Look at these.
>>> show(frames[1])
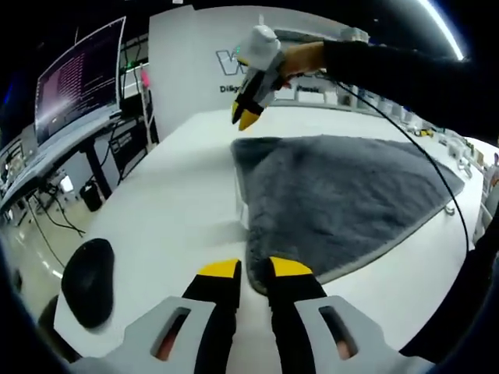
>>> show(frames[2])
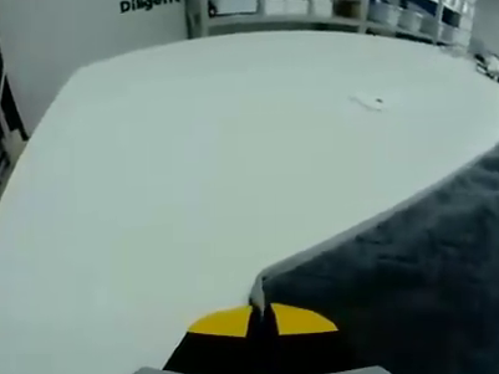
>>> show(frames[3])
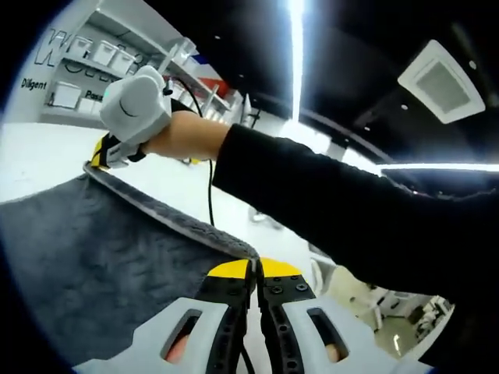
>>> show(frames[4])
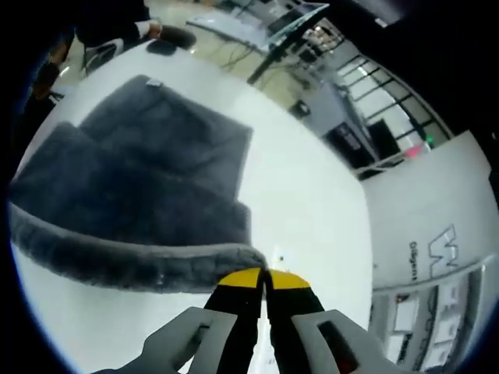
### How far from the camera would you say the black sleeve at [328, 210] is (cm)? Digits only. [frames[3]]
14.9

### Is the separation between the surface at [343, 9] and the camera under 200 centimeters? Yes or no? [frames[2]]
no

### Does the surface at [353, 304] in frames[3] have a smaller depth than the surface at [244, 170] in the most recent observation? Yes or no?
no

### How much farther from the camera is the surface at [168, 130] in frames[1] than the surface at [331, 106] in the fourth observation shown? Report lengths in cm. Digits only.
54.4

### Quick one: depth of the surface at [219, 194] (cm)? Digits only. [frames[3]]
59.7

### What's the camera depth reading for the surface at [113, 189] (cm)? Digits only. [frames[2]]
19.3

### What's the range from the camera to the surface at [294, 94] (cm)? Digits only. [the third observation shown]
324.8

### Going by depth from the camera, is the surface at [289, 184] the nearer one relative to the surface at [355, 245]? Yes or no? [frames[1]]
no

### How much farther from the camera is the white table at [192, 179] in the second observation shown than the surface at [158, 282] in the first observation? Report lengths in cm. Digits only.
9.8

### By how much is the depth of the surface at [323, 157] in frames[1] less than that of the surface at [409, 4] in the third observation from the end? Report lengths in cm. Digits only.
237.7

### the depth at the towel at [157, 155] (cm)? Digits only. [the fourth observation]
21.5

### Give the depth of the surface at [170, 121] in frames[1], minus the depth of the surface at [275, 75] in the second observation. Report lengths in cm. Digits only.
193.8

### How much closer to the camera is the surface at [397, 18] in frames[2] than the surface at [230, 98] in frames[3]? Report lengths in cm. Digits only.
217.4

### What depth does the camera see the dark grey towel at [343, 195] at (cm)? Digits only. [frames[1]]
18.3

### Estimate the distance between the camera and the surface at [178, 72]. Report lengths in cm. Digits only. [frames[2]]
41.9

